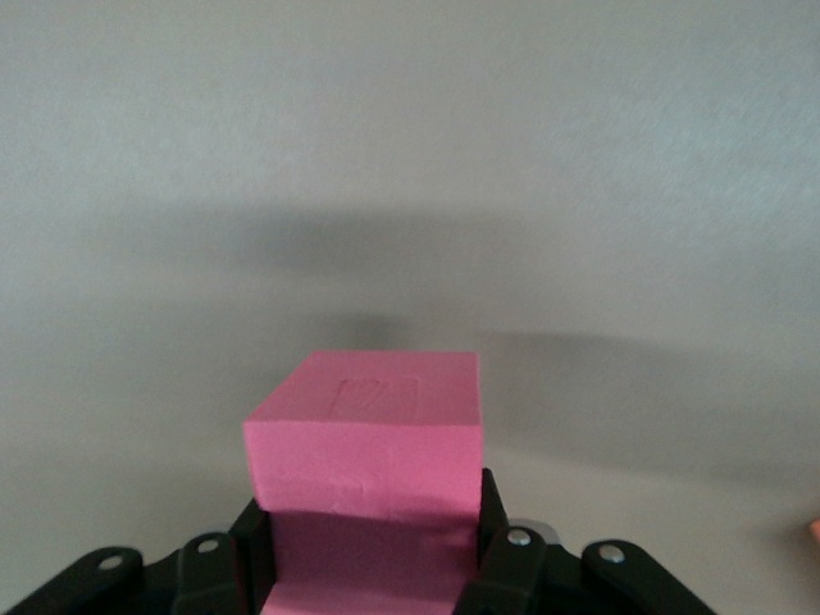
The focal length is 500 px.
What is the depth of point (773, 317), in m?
0.225
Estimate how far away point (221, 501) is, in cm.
31.5
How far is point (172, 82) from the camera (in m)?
0.263
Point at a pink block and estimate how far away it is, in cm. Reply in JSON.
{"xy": [365, 441], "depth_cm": 11.6}
